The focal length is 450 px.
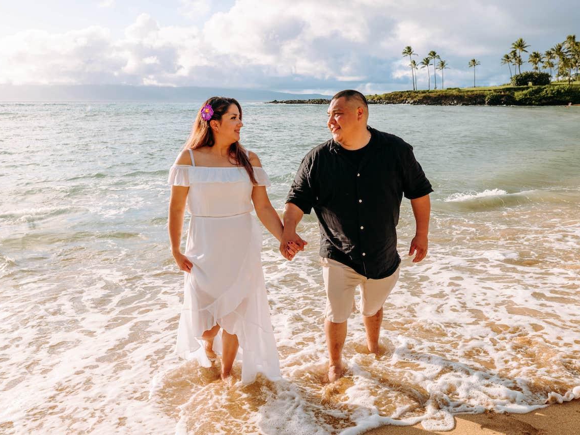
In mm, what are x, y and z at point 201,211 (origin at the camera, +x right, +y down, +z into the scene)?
(-703, -47, 3632)

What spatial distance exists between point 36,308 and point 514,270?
6562mm

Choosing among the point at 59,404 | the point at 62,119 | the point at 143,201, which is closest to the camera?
the point at 59,404

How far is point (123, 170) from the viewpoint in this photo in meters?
16.3

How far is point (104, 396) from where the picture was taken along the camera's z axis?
12.9ft

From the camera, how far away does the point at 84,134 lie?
28549mm

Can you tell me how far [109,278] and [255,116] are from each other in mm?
46384

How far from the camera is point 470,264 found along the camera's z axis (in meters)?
6.97

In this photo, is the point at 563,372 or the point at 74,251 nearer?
the point at 563,372

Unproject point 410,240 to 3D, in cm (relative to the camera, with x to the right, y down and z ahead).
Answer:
(228, 43, 854)

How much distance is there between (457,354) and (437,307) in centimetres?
120

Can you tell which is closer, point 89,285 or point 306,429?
point 306,429

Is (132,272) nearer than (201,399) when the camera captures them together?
No

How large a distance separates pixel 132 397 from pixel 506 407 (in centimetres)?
304

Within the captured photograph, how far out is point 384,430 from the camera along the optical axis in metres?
3.29

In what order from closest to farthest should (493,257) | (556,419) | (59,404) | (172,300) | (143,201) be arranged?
(556,419)
(59,404)
(172,300)
(493,257)
(143,201)

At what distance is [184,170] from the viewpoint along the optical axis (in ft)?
11.8

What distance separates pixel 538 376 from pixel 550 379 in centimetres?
9

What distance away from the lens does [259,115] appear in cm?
5463

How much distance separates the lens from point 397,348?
4493 mm

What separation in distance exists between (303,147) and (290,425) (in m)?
19.7

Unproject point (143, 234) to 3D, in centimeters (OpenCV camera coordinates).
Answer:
(-291, 33, 913)

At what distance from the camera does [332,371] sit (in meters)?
3.95
